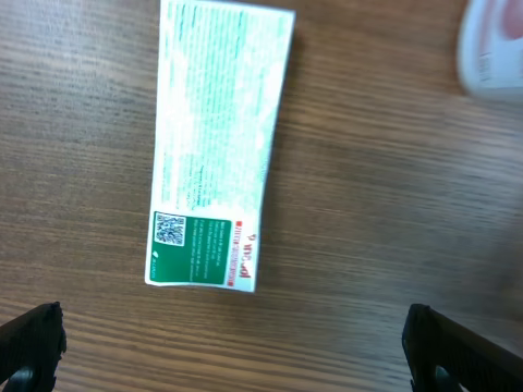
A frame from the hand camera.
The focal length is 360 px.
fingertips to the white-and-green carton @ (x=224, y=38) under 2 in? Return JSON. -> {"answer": false}
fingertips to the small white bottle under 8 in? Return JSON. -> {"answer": true}
